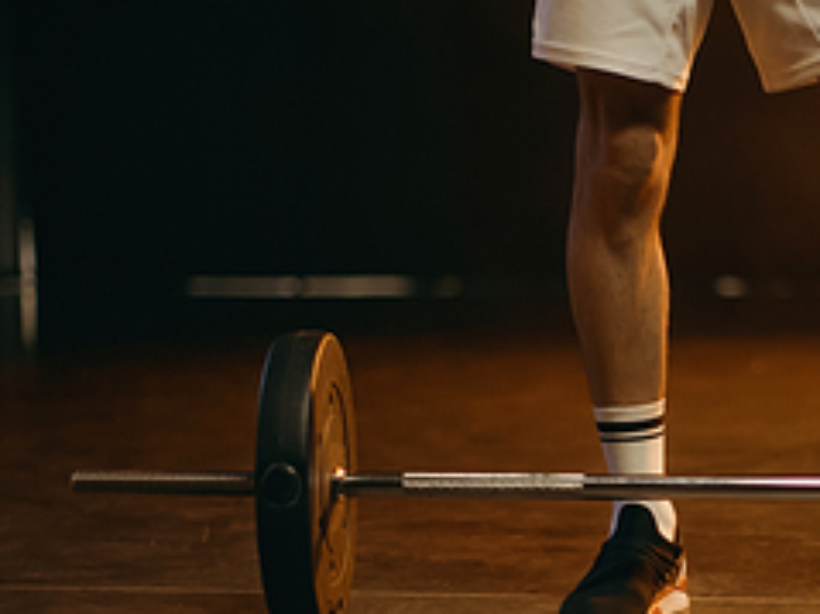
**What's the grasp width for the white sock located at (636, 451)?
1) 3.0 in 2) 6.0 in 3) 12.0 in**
1)

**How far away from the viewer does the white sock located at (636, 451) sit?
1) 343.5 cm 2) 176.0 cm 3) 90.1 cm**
1)

